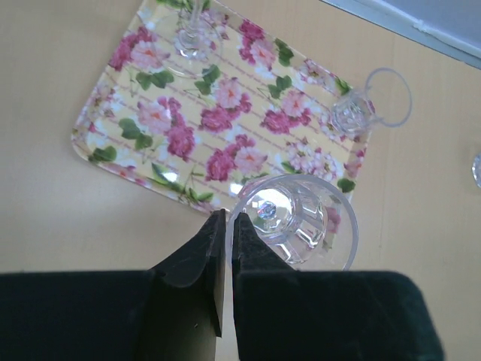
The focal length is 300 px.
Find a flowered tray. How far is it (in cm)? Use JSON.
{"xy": [189, 139], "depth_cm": 30.3}
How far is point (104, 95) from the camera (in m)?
0.277
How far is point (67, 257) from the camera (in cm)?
26.3
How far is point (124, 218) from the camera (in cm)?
28.1
